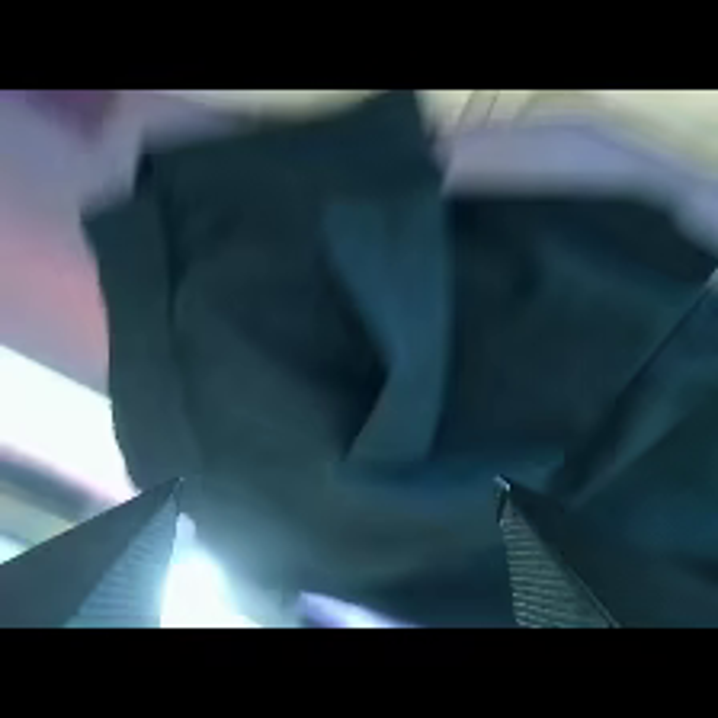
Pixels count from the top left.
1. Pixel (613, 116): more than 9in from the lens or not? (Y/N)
Y
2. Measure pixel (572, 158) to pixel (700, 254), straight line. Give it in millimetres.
That's roughly 76mm.
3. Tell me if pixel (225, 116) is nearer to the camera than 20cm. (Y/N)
N
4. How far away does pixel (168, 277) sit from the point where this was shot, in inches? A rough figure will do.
That's 14in.
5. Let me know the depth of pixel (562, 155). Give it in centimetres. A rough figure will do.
36cm, roughly.
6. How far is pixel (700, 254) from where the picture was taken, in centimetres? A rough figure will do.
Around 37cm.
